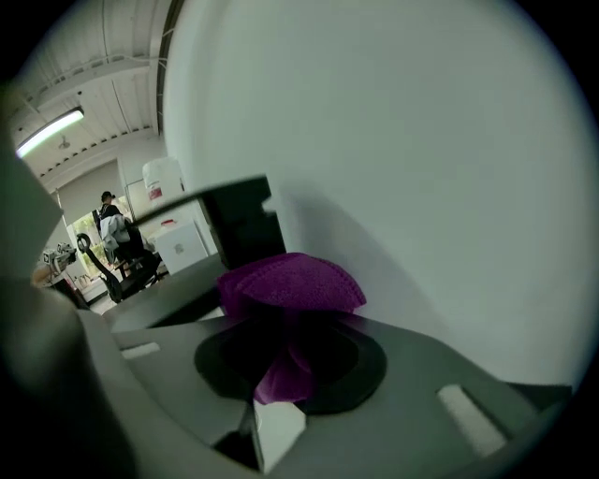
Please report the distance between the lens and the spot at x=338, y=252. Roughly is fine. 5 inches
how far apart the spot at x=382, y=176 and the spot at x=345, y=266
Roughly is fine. 3 inches
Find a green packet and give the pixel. I don't see the green packet anywhere in the frame.
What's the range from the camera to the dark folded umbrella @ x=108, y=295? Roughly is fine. I don't see the dark folded umbrella anywhere in the frame.
